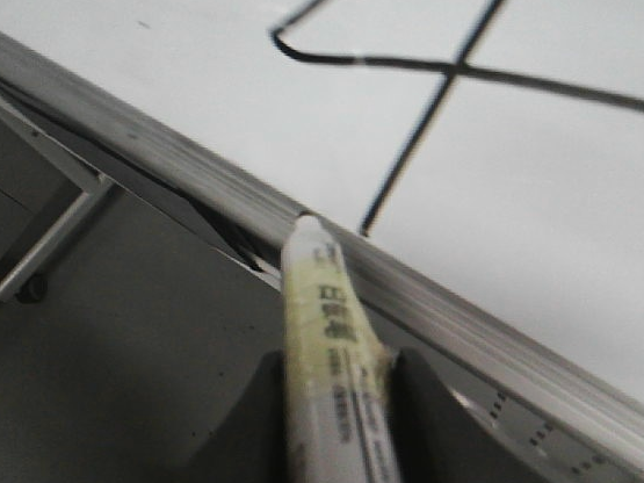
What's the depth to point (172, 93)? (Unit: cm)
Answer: 22.3 centimetres.
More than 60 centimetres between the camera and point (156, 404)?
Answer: Yep.
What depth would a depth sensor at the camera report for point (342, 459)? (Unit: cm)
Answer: 8.0 centimetres.
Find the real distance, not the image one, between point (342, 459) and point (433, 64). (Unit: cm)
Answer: 12.0 centimetres.
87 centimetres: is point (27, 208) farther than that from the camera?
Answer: Yep.
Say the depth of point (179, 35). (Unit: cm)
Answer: 21.3 centimetres.
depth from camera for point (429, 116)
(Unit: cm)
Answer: 16.8 centimetres.
